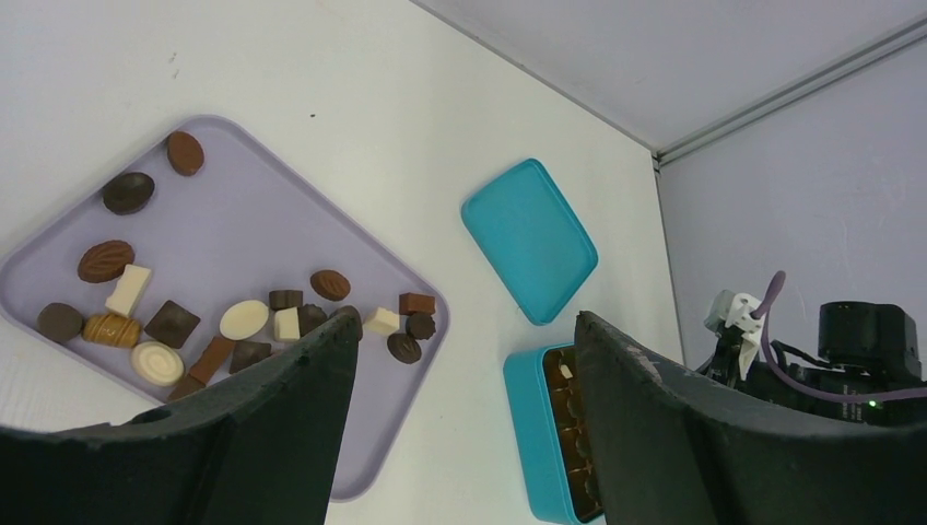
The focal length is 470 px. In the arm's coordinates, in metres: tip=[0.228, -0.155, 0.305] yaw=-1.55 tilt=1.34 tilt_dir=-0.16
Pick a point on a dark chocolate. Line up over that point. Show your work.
Dark chocolate: at (130, 188)
Going straight down, the gripper lands at: (237, 406)
Error right in the image ≈ -0.104 m
Error up in the image ≈ 0.147 m
Image right, in the arm's axes = (cos(yaw), sin(yaw)) = (cos(-1.55), sin(-1.55)) = (0.021, -1.000)
Image up, in the arm's axes = (-sin(yaw), cos(yaw)) = (1.000, 0.021)
Move = error right · image right + error up · image up = -0.104 · (0.021, -1.000) + 0.147 · (1.000, 0.021) = (0.145, 0.107) m
Target = tip + move = (0.228, -0.155) + (0.145, 0.107) = (0.373, -0.048) m
Distance to move = √(0.145² + 0.107²) = 0.180 m
Lined up already (within 0.02 m)? 0.180 ≥ 0.02, so no
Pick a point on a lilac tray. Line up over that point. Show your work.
Lilac tray: at (236, 230)
Going straight down, the gripper lands at: (237, 406)
Error right in the image ≈ -0.026 m
Error up in the image ≈ 0.144 m
Image right, in the arm's axes = (cos(yaw), sin(yaw)) = (cos(-1.55), sin(-1.55)) = (0.021, -1.000)
Image up, in the arm's axes = (-sin(yaw), cos(yaw)) = (1.000, 0.021)
Move = error right · image right + error up · image up = -0.026 · (0.021, -1.000) + 0.144 · (1.000, 0.021) = (0.143, 0.029) m
Target = tip + move = (0.228, -0.155) + (0.143, 0.029) = (0.371, -0.126) m
Distance to move = √(0.143² + 0.029²) = 0.146 m
Lined up already (within 0.02 m)? 0.146 ≥ 0.02, so no
